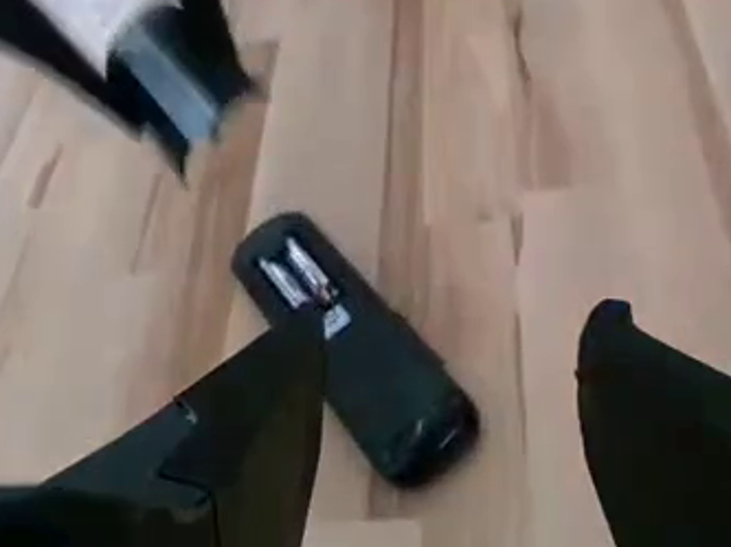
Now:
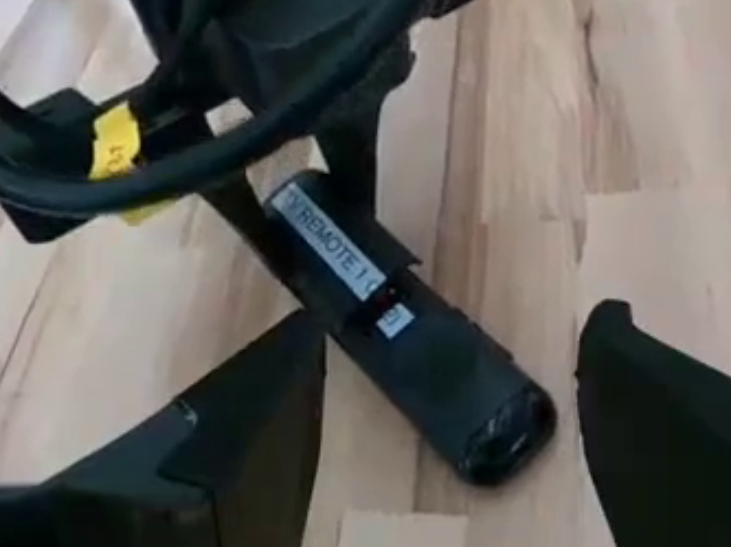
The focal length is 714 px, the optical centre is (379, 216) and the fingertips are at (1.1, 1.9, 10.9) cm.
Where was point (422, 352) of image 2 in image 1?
[359, 358]
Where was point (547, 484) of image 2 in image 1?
[472, 486]
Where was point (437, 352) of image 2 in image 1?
[374, 357]
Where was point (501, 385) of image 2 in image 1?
[431, 388]
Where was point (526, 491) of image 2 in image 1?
[452, 493]
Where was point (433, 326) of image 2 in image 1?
[372, 333]
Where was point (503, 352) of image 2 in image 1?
[436, 355]
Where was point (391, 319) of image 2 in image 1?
[330, 320]
